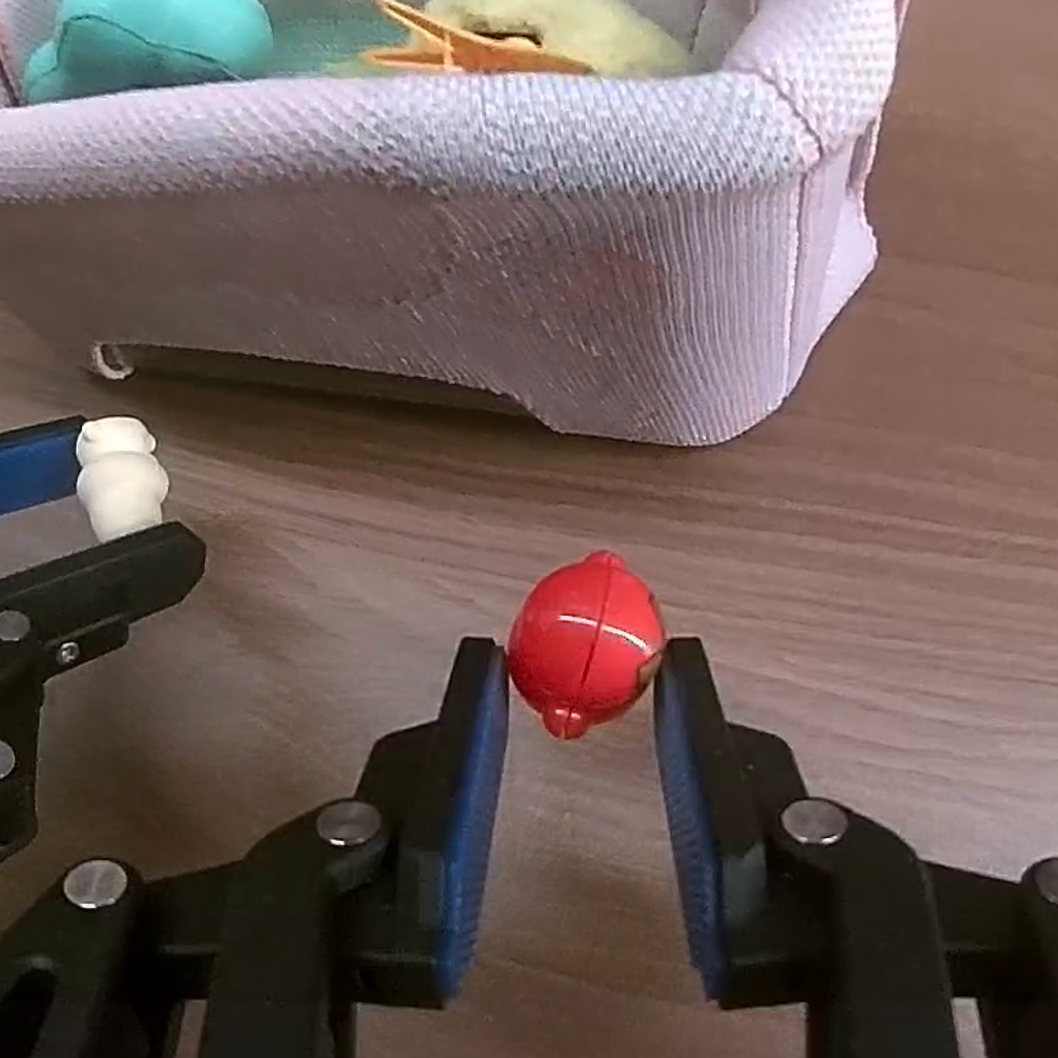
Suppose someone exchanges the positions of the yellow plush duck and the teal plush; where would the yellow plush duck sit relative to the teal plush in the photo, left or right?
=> left
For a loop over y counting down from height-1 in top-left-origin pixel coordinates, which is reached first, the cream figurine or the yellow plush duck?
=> the cream figurine
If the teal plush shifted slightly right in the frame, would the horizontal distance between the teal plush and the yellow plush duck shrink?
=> yes
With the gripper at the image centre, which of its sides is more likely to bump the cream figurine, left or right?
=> left
